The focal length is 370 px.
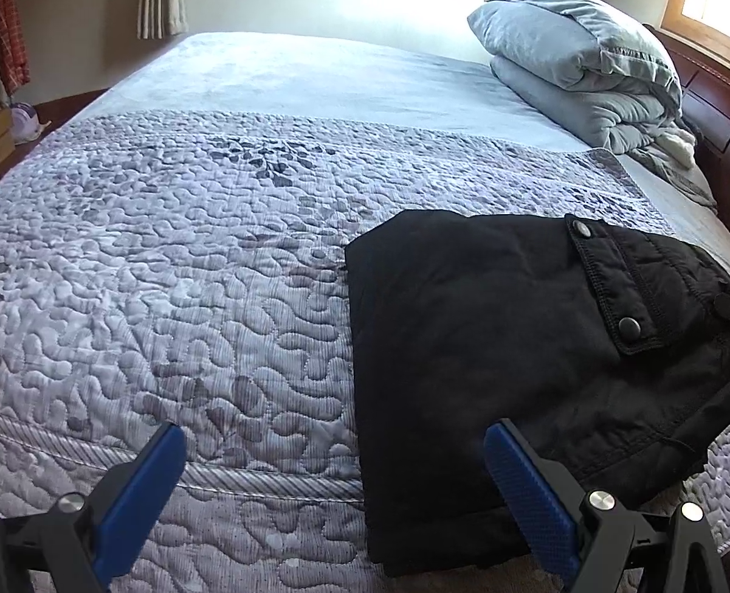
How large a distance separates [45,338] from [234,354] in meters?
0.17

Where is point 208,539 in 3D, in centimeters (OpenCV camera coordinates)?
(-8.7, 13.7, 16.5)

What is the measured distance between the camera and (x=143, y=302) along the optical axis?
26.4 centimetres

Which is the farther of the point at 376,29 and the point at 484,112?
the point at 376,29

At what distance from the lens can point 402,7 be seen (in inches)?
58.28

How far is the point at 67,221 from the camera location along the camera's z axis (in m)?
0.32

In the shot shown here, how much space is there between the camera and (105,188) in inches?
14.91

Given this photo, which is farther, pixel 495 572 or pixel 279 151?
pixel 279 151

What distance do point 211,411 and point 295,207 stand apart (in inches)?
9.86

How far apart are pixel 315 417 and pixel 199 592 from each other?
0.14 meters

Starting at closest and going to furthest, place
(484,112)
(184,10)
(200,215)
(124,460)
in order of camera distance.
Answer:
1. (124,460)
2. (200,215)
3. (484,112)
4. (184,10)

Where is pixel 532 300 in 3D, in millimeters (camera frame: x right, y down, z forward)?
(101, 1, 209)

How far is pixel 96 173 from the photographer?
403mm

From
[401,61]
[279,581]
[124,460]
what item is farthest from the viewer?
[401,61]

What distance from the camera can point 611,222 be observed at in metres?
0.55

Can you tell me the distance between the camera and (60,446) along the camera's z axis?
0.17 meters

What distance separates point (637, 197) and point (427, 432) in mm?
812

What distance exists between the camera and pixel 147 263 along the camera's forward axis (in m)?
0.30

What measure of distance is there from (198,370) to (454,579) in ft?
0.71

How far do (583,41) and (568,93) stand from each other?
0.594 feet

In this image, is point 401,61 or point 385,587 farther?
point 401,61

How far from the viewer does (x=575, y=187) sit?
61.9 centimetres

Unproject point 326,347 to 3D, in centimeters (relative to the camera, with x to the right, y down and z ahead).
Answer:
(-2.8, 3.7, 27.1)
